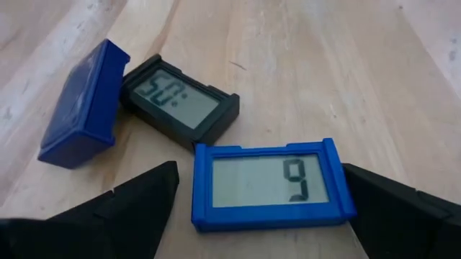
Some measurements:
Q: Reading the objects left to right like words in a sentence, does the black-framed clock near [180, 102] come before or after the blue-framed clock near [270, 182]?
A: Before.
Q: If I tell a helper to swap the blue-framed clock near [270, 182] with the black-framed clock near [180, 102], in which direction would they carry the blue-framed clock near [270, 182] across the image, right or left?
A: Left.
